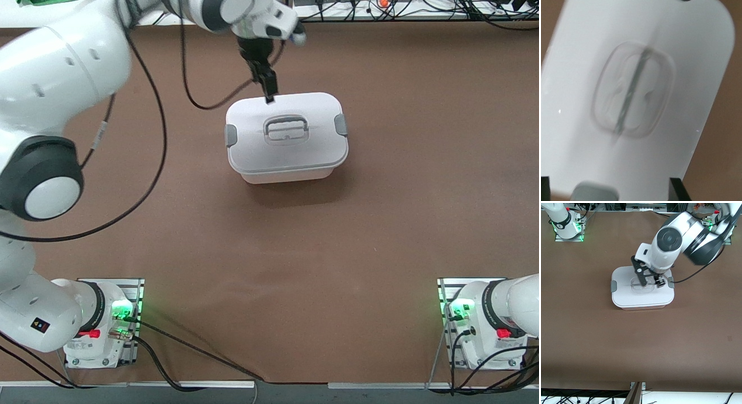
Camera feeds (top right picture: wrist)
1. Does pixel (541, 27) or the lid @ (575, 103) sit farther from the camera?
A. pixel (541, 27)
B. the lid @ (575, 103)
A. pixel (541, 27)
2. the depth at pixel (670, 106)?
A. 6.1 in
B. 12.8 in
B. 12.8 in
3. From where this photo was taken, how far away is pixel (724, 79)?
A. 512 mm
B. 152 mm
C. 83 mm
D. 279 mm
A. 512 mm
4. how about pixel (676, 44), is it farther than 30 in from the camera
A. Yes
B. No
B. No
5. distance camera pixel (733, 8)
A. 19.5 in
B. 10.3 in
A. 19.5 in
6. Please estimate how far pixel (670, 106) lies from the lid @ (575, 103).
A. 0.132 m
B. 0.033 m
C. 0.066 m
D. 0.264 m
A. 0.132 m
